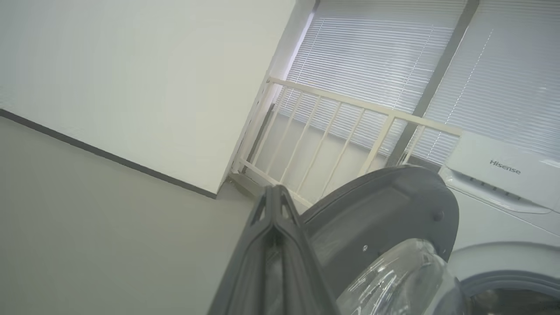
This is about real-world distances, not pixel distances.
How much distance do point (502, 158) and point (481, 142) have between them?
5.0 centimetres

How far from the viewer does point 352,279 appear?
216 millimetres

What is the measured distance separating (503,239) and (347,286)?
0.43m

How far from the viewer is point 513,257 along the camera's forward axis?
1.332ft

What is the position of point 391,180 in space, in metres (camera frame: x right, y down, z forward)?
(0.120, 0.013, 0.234)

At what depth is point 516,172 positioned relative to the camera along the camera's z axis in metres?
0.41

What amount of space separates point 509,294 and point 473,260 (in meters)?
0.08

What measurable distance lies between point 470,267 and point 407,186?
38.8 centimetres

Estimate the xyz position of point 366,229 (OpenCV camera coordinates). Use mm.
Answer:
(81, 58, 204)

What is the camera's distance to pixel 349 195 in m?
0.21

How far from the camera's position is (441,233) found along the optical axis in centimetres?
30.9

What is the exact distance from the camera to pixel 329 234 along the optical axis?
0.19 metres

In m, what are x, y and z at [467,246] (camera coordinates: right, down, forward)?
(0.398, 0.168, 0.447)

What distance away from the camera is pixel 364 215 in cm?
20.8

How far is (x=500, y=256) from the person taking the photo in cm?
41.8

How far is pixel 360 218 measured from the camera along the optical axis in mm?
206
